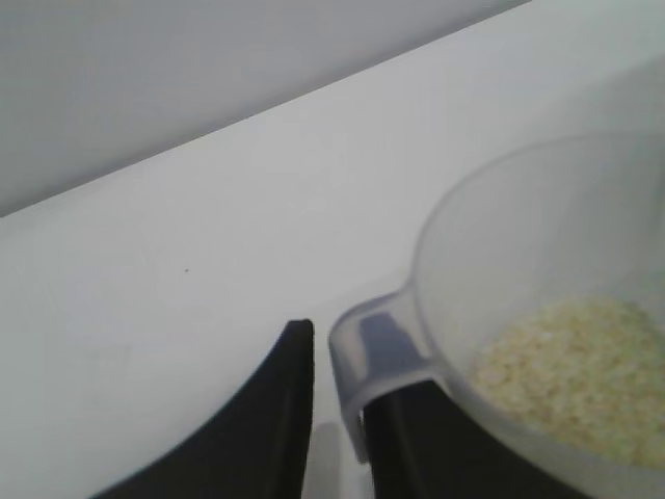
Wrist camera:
Query: camera to point (408,79) distance pls
A) 298 millimeters
B) 552 millimeters
Result: A) 298 millimeters
Query: Estimate depth: point (144,414).
A) 109 millimeters
B) 177 millimeters
Result: B) 177 millimeters
Query: What's the distance to point (425,216) from the camera position?
A) 103 millimeters
B) 215 millimeters
C) 49 millimeters
D) 447 millimeters
Result: B) 215 millimeters
Query: Identify the one closer to the camera: point (346,32) or point (629,120).
A) point (346,32)
B) point (629,120)
Result: B) point (629,120)
Query: Check whether the distance from the camera to point (86,321) exceeds 130 millimeters.
A) No
B) Yes
Result: B) Yes
Query: Report the depth value at point (405,364).
A) 98 millimeters
B) 151 millimeters
Result: A) 98 millimeters
Query: Compute the norm of the vector from point (629,120) to point (86,321).
A) 239 millimeters
B) 698 millimeters
C) 140 millimeters
D) 408 millimeters
Result: A) 239 millimeters
